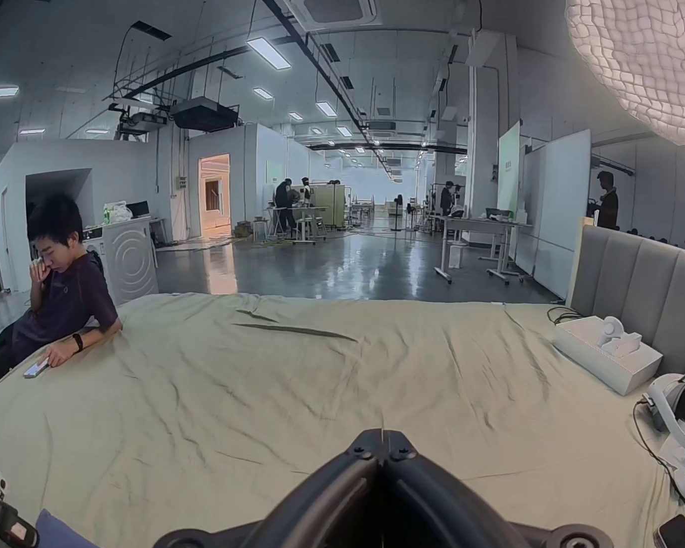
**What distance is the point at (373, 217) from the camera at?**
672 cm

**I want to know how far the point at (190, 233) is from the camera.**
725 cm

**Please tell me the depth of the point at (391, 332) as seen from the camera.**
78 cm

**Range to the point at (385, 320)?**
86 cm

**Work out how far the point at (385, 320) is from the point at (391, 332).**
8 cm

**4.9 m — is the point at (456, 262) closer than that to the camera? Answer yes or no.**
Yes

